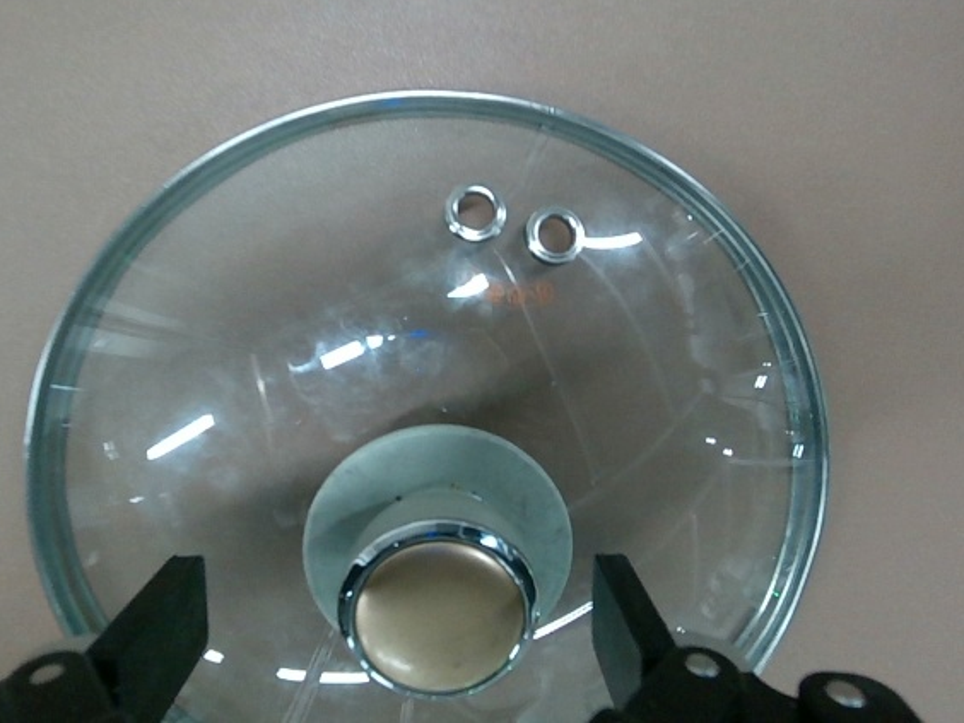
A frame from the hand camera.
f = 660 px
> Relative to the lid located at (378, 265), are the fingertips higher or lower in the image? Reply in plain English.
In the image, the fingertips appear lower than the lid located at (378, 265).
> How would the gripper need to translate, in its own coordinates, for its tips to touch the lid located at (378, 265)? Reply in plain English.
Travel 0.3 in left, 3.0 in up and 1.4 in forward.
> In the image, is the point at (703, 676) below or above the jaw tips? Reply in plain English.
In the image, the point at (703, 676) is below the jaw tips.
